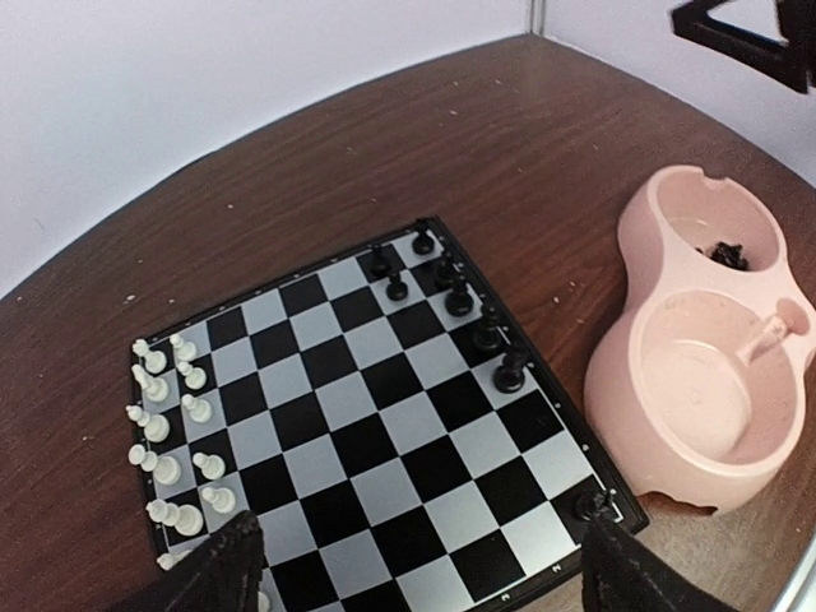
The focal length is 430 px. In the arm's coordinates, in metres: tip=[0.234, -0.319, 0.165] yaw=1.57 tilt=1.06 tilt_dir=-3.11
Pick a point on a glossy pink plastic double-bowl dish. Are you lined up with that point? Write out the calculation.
Glossy pink plastic double-bowl dish: at (695, 389)
Spot straight below the gripper: (438, 568)
Error right in the picture ≈ 0.182 m
Error up in the picture ≈ 0.100 m
Picture right, in the arm's axes = (cos(yaw), sin(yaw)) = (cos(1.57), sin(1.57)) = (0.001, 1.000)
Picture up, in the arm's axes = (-sin(yaw), cos(yaw)) = (-1.000, 0.001)
Move = error right × picture right + error up × picture up = 0.182 × (0.001, 1.000) + 0.100 × (-1.000, 0.001) = (-0.100, 0.182) m
New position = tip + move = (0.234, -0.319) + (-0.100, 0.182) = (0.134, -0.137) m
Length of the move = √((-0.100)² + 0.182²) = 0.208 m
Lined up (within 0.02 m)? 0.208 ≥ 0.02, so no
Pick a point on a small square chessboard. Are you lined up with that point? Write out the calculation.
Small square chessboard: at (409, 487)
Spot straight below the gripper: (438, 568)
Error right in the picture ≈ -0.016 m
Error up in the picture ≈ 0.046 m
Picture right, in the arm's axes = (cos(yaw), sin(yaw)) = (cos(1.57), sin(1.57)) = (0.001, 1.000)
Picture up, in the arm's axes = (-sin(yaw), cos(yaw)) = (-1.000, 0.001)
Move = error right × picture right + error up × picture up = -0.016 × (0.001, 1.000) + 0.046 × (-1.000, 0.001) = (-0.046, -0.016) m
New position = tip + move = (0.234, -0.319) + (-0.046, -0.016) = (0.188, -0.335) m
Length of the move = √((-0.046)² + (-0.016)²) = 0.049 m
Lined up (within 0.02 m)? 0.049 ≥ 0.02, so no
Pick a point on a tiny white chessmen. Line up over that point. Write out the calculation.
Tiny white chessmen: at (185, 351)
Spot straight below the gripper: (438, 568)
Error right in the picture ≈ -0.182 m
Error up in the picture ≈ 0.134 m
Picture right, in the arm's axes = (cos(yaw), sin(yaw)) = (cos(1.57), sin(1.57)) = (0.001, 1.000)
Picture up, in the arm's axes = (-sin(yaw), cos(yaw)) = (-1.000, 0.001)
Move = error right × picture right + error up × picture up = -0.182 × (0.001, 1.000) + 0.134 × (-1.000, 0.001) = (-0.134, -0.182) m
New position = tip + move = (0.234, -0.319) + (-0.134, -0.182) = (0.100, -0.501) m
Length of the move = √((-0.134)² + (-0.182)²) = 0.226 m
Lined up to begin with (within 0.02 m)? 0.226 ≥ 0.02, so no
